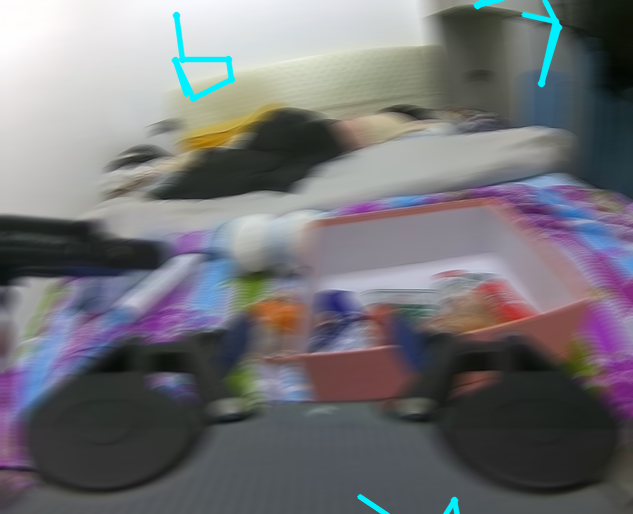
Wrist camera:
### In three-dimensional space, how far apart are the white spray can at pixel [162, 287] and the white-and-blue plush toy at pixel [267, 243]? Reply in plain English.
~24.6 centimeters

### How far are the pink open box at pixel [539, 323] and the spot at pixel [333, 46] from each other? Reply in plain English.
Somewhere around 209.7 centimeters.

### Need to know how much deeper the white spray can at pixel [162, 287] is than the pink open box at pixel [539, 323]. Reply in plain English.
It's 34.6 centimeters deeper.

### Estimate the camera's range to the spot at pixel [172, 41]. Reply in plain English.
161.5 centimeters from the camera.

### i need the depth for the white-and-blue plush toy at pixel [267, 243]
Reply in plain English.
60.4 centimeters from the camera.

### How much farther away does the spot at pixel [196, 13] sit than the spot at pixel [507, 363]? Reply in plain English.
It's 146.9 centimeters deeper.

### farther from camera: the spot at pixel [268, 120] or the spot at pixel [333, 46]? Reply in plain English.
That's the spot at pixel [333, 46].

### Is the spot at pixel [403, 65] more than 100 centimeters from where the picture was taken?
Yes.

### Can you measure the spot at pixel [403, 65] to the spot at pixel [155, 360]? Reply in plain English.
Roughly 221.1 centimeters.

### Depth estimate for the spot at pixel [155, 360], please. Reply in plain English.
Roughly 8.0 centimeters.

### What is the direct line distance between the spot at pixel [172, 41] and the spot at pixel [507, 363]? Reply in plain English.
241.3 centimeters

